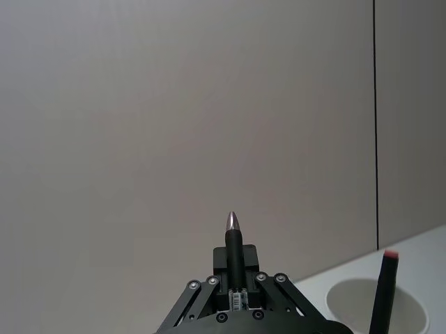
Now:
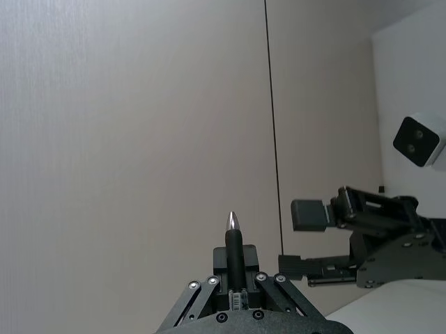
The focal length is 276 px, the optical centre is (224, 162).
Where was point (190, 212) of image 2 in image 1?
[283, 135]
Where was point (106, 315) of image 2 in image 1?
[217, 224]
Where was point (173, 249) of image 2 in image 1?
[269, 170]
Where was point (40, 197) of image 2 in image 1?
[153, 129]
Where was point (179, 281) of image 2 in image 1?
[275, 198]
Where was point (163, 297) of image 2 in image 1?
[261, 211]
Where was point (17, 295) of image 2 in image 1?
[151, 207]
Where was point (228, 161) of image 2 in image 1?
[321, 78]
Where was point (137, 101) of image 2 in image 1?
[224, 24]
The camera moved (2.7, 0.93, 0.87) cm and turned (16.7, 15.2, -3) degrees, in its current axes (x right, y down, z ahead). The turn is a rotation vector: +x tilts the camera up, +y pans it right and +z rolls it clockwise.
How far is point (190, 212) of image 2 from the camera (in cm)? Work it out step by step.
Match in image 1: (283, 135)
Lens distortion: small
With the camera's turn undone = (283, 135) rotated by (-16.7, -15.2, 3) degrees = (208, 218)
Disparity in x = 208 - 190 = 18 px
Pixels from centre = 208 - 224 = -16 px
Depth = (focal length * move right - pixels from centre * move ahead) / disparity = (276 * 2.7 - (-16) * 0.87) / 18 = (745.2 - (-13.92)) / 18 = 759.12 / 18 = 42.2 cm
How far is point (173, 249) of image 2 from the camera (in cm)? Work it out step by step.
Match in image 1: (269, 170)
Lens distortion: small
With the camera's turn undone = (269, 170) rotated by (-16.7, -15.2, 3) degrees = (192, 254)
Disparity in x = 192 - 173 = 19 px
Pixels from centre = 192 - 224 = -32 px
Depth = (focal length * move right - pixels from centre * move ahead) / disparity = (276 * 2.7 - (-32) * 0.87) / 19 = (745.2 - (-27.84)) / 19 = 773.04 / 19 = 40.7 cm
